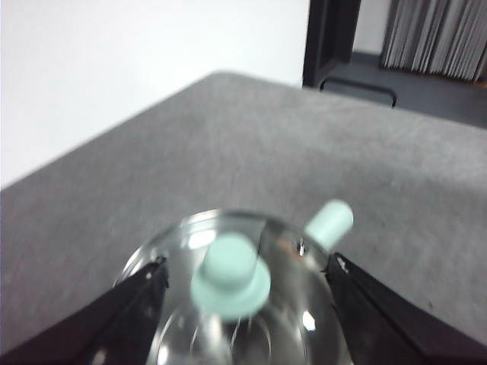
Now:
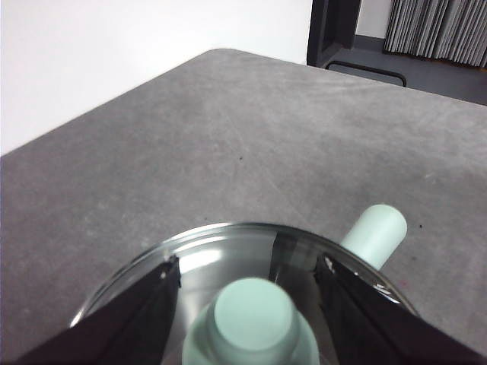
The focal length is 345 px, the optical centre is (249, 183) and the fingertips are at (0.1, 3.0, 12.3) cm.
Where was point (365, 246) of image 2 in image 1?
[320, 230]
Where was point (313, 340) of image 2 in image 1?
[266, 275]
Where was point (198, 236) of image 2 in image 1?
[194, 225]
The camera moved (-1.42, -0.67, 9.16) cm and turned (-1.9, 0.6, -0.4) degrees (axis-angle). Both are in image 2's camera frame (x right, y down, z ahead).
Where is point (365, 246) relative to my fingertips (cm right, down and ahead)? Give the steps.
In image 1: (320, 230)
Lens distortion: small
Without the rotation = (320, 230) rotated by (1.9, -0.6, 0.4) degrees = (316, 219)
Disparity in x = 316 - 365 = -49 px
Pixels from centre = 316 - 249 = 67 px
Depth = (focal length × move right - pixels from centre × move ahead) / disparity = (345 × (-1.42) - 67 × 9.16) / (-49) = (-489.9 - 613.72) / (-49) = -1103.62 / (-49) = 22.5 cm
Right of the camera = (x - centre x) × depth / focal length = (365 - 249) × 22.5 / 345 = 7.6 cm
Down from the camera = (y - centre y) × depth / focal length = (246 - 183) × 22.5 / 345 = 4.1 cm
From the fingertips = (right, down, depth) - fingertips = (7.6, 4.1, 22.5) - (0.1, 3.0, 12.3) = (7.5, 1.1, 10.2) cm
Would the fingertips close on that exact spot? no
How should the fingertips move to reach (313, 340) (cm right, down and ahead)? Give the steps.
In image 1: (266, 275)
Lens distortion: small
Without the rotation = (266, 275) rotated by (1.9, -0.6, 0.4) degrees = (262, 263)
Disparity in y = 263 - 340 = -77 px
Pixels from centre = 263 - 183 = 80 px
Depth = (focal length × move down - pixels from centre × move ahead) / disparity = (345 × (-0.67) - 80 × 9.16) / (-77) = (-231.15 - 732.8) / (-77) = -963.95 / (-77) = 12.5 cm
Right of the camera = (x - centre x) × depth / focal length = (313 - 249) × 12.5 / 345 = 2.3 cm
Down from the camera = (y - centre y) × depth / focal length = (340 - 183) × 12.5 / 345 = 5.7 cm
From the fingertips = (right, down, depth) - fingertips = (2.3, 5.7, 12.5) - (0.1, 3.0, 12.3) = (2.2, 2.7, 0.2) cm
Would the fingertips close on that exact spot? no
